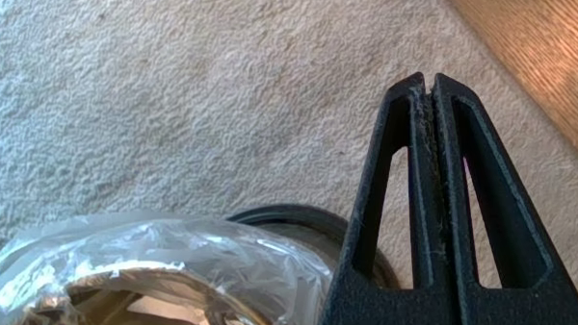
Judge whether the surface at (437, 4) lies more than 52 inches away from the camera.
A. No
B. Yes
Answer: A.
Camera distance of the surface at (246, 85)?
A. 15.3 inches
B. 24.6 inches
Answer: B.
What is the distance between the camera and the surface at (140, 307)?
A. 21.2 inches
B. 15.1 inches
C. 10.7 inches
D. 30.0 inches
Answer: B.
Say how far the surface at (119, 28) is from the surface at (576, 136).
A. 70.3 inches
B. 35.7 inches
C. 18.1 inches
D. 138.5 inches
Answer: C.
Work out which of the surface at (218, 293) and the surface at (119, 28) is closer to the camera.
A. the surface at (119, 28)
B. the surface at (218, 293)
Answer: B.
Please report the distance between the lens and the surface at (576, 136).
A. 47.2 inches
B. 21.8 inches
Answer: B.
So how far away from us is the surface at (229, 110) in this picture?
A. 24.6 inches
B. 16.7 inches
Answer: A.
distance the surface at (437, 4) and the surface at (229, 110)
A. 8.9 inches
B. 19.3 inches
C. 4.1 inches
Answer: A.
